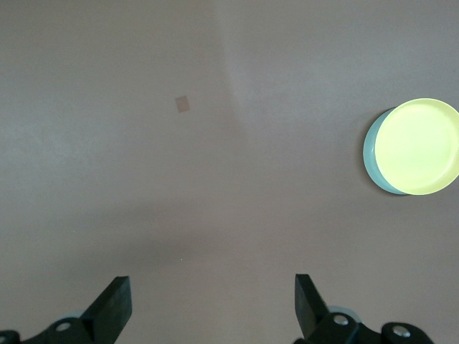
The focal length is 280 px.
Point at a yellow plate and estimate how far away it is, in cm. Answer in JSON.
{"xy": [419, 146], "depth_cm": 54.9}
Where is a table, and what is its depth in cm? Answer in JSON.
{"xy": [214, 304], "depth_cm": 59.1}
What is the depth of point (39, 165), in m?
0.553
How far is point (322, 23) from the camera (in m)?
0.535
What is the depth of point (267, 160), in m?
0.560
